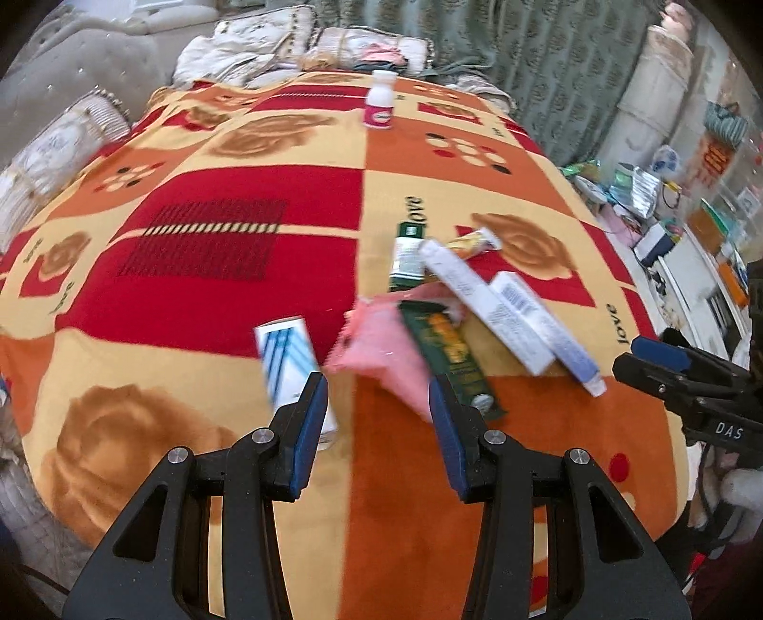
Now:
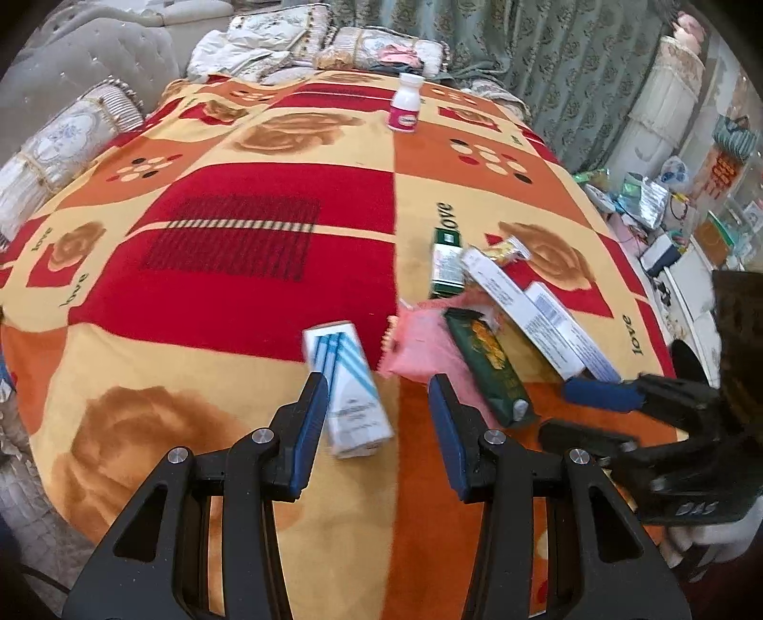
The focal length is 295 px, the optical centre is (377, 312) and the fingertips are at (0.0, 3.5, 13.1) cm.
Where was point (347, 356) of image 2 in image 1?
[295, 351]
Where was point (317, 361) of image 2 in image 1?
[266, 356]
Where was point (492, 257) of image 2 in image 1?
[456, 248]
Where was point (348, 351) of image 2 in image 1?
[296, 346]
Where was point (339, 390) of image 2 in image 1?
[285, 385]
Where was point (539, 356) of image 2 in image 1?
[504, 348]
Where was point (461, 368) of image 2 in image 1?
[416, 362]
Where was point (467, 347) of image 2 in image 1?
[422, 340]
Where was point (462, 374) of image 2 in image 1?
[417, 368]
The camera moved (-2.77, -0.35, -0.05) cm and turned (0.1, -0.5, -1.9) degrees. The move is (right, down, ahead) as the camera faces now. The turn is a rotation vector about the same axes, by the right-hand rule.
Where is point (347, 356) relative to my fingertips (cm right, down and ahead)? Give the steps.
In image 1: (295, 351)
Lens distortion: small
Corrected for the turn = (295, 351) rotated by (-0.1, 0.5, 1.9) degrees = (296, 349)
Shift in x = 296 - 347 = -51 px
Pixels from centre = 296 - 377 = -81 px
Depth = (focal length × move right - pixels from centre × move ahead) / shift = (295 × (-2.77) - (-81) × (-0.05)) / (-51) = (-817.15 - 4.05) / (-51) = -821.2 / (-51) = 16.1 cm
Right of the camera = (x - centre x) × depth / focal length = (347 - 377) × 16.1 / 295 = -1.6 cm
Down from the camera = (y - centre y) × depth / focal length = (356 - 312) × 16.1 / 295 = 2.4 cm
From the fingertips = (right, down, depth) - fingertips = (-1.6, 2.4, 16.1) - (0.0, 3.5, 13.1) = (-1.6, -1.1, 3.0) cm
If I closed now, would that point be between the fingertips? no
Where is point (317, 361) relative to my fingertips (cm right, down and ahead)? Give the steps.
In image 1: (266, 356)
Lens distortion: too large to triangulate
Depth ≈ 15.2 cm
Right of the camera = (x - centre x) × depth / focal length = (317 - 377) × 15.2 / 295 = -3.1 cm
Down from the camera = (y - centre y) × depth / focal length = (361 - 312) × 15.2 / 295 = 2.5 cm
From the fingertips = (right, down, depth) - fingertips = (-3.1, 2.5, 15.2) - (0.0, 3.5, 13.1) = (-3.1, -1.0, 2.1) cm
If I closed now, would that point be between the fingertips? no
